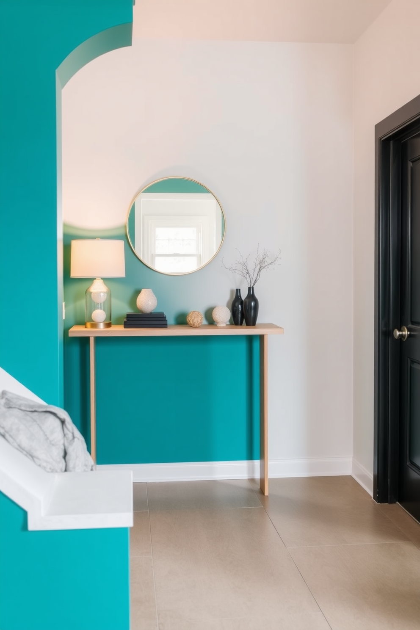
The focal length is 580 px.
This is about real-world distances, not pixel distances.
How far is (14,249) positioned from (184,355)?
1656 mm

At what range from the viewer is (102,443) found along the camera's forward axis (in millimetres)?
3525

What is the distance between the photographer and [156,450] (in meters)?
3.56

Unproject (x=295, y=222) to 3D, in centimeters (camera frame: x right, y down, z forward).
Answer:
(53, -58, 359)

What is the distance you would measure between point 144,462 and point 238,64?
250 cm

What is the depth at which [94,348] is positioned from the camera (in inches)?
134

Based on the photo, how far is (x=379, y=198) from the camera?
315 cm

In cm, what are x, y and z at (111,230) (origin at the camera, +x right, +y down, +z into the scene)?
(-59, -51, 349)

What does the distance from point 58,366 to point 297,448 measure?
2.02 m

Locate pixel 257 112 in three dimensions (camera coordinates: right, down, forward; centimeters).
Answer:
(29, -124, 354)

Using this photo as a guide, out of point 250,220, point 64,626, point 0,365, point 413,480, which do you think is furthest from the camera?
point 250,220

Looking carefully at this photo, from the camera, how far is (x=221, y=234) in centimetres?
352

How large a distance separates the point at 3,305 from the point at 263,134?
2120 millimetres

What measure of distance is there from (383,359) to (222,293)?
3.39 ft

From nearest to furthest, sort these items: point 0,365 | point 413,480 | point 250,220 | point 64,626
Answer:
point 64,626, point 0,365, point 413,480, point 250,220

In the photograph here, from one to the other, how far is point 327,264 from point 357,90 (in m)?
1.07

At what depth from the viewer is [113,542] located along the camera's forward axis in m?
1.54

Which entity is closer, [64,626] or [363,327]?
[64,626]

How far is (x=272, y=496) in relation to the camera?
331 cm

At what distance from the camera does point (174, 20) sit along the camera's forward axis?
3170 millimetres

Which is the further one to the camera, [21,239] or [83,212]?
[83,212]

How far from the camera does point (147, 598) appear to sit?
2242mm

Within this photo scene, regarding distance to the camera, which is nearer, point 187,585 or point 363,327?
point 187,585
